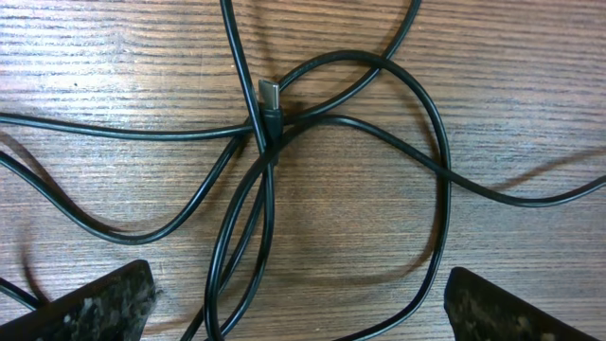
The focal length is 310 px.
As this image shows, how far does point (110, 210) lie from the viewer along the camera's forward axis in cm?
11.4

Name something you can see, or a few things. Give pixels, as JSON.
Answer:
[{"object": "cables", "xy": [270, 142]}]

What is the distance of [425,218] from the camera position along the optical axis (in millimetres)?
129

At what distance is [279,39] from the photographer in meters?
0.110

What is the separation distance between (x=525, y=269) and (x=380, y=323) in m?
0.072

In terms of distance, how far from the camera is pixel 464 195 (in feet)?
0.425

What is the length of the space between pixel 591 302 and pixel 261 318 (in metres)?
0.158

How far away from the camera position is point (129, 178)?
0.370 feet

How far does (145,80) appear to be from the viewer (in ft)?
0.353

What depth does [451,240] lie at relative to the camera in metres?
0.132

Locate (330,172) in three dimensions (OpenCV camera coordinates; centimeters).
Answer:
(1.1, 0.1, 12.1)

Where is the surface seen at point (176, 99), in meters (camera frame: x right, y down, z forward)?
(-0.046, -0.026, 0.110)

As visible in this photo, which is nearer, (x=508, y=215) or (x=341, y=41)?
(x=341, y=41)

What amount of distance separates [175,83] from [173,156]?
0.086ft

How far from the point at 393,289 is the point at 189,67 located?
0.398 ft

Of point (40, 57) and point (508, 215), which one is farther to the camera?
point (508, 215)

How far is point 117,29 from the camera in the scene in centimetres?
10.4
